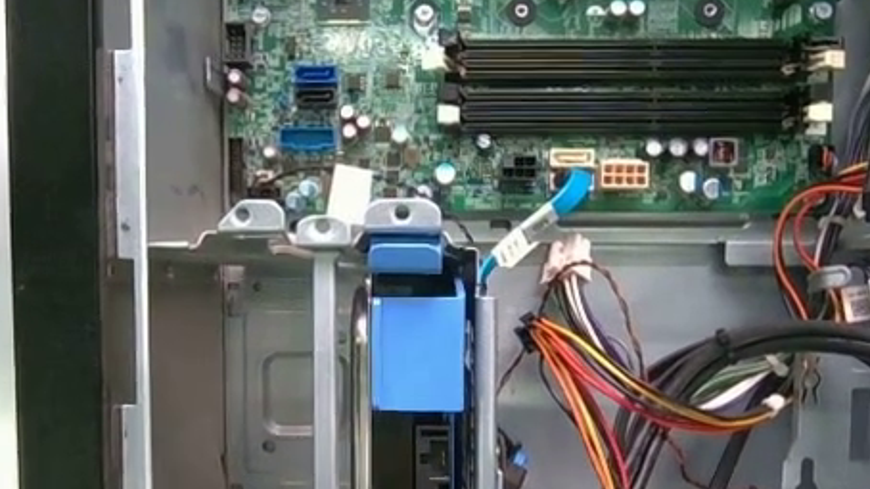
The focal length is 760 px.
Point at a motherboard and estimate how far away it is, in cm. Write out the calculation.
Pixel: (472, 31)
Edge pixels: (225, 39), (830, 39)
Size in the image = 830 - 225 = 605 px
Physical size ≈ 24.0 cm
Depth = focal length · physical size / size in the image = 760 · 24.0 / 605 = 30.1 cm
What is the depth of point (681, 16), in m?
0.304
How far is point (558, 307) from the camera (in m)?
0.313
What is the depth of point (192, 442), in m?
0.280
